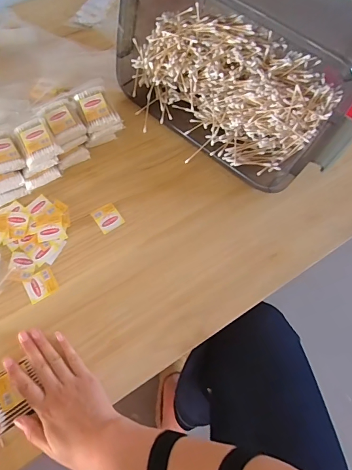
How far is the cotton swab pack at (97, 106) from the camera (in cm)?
61.6
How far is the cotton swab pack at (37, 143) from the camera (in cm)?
57.8
